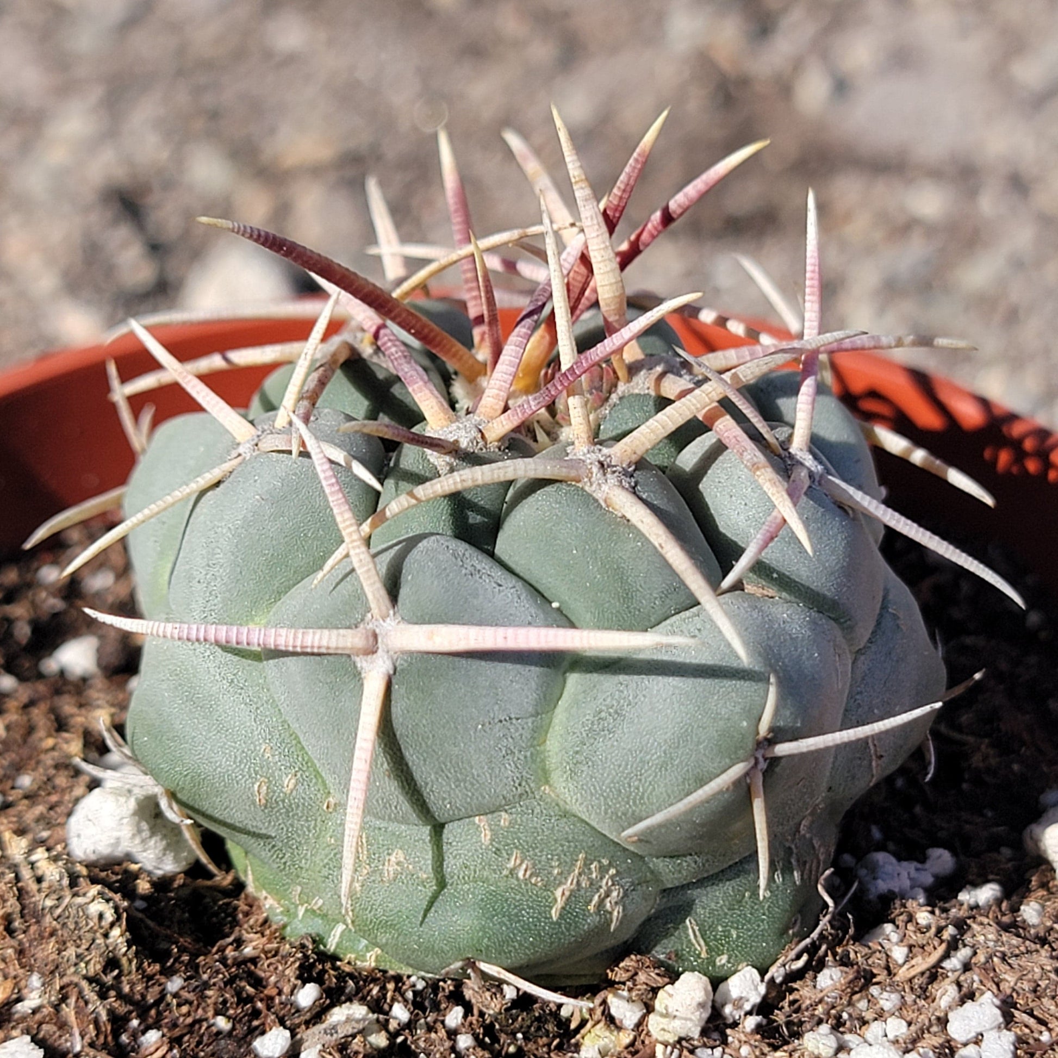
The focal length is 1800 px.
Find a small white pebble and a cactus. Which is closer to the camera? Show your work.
Small white pebble: pixel (126, 832), depth ≈ 13.4 cm
Cactus: pixel (527, 607), depth ≈ 11.0 cm
Depths: 11.0 < 13.4
Answer: cactus
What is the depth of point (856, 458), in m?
0.128
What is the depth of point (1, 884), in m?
0.133
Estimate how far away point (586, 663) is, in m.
0.111
